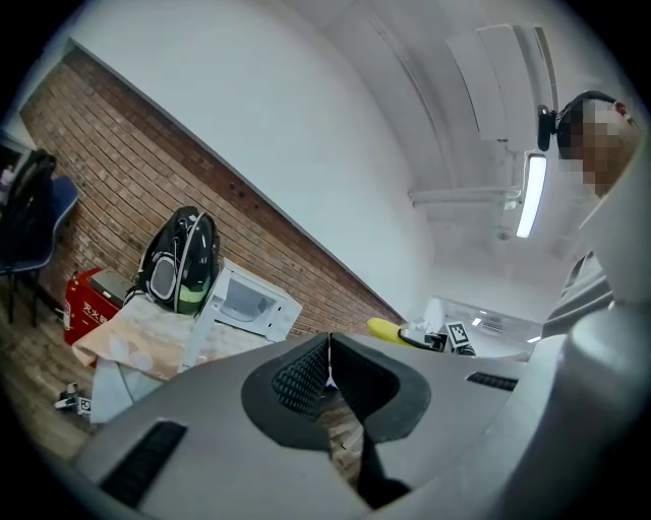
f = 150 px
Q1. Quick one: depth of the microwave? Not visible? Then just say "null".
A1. That's 80.9 centimeters.

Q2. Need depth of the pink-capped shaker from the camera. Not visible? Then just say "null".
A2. null

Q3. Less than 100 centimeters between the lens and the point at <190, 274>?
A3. yes

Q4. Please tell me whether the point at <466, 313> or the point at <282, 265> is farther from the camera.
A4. Farther: the point at <466, 313>

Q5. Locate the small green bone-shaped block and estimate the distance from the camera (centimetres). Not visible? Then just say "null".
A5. null

